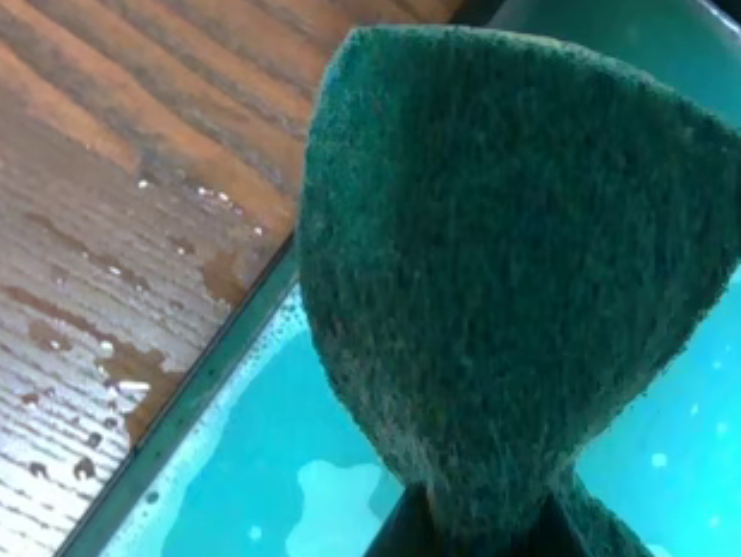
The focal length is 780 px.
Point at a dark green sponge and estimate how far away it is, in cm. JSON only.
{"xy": [538, 205], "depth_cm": 8.4}
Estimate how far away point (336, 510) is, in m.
0.191
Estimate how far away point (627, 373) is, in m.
0.086
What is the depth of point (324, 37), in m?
0.192
